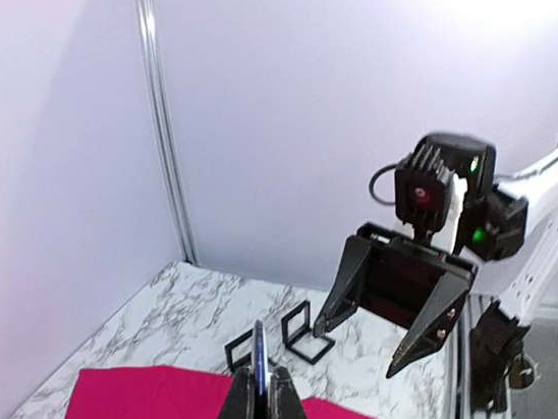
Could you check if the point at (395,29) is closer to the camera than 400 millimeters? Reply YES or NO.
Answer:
NO.
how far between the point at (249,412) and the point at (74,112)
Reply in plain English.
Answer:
I get 675 millimeters.
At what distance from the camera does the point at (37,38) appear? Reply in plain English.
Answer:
I'd say 458 millimeters.
